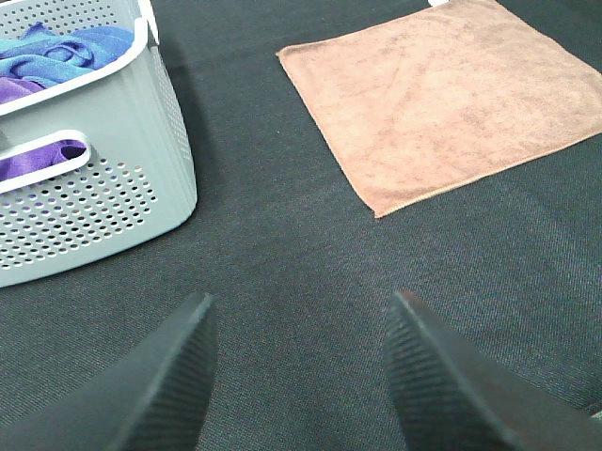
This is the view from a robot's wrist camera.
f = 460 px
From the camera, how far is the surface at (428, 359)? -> 95 mm
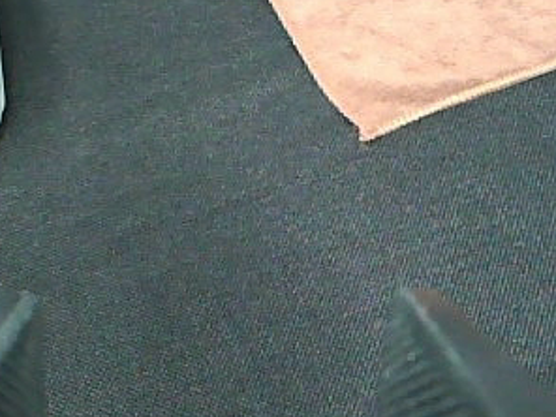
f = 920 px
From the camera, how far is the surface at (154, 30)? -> 498 mm
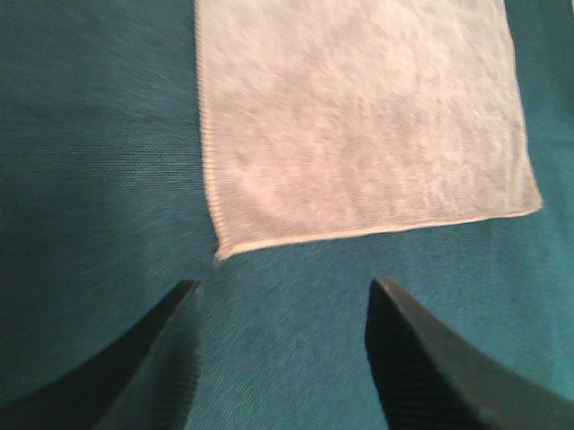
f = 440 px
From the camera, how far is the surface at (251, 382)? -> 233 mm
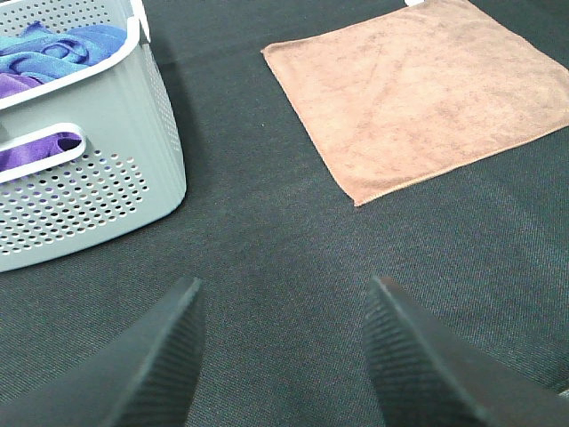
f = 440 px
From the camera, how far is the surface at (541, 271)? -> 381 mm
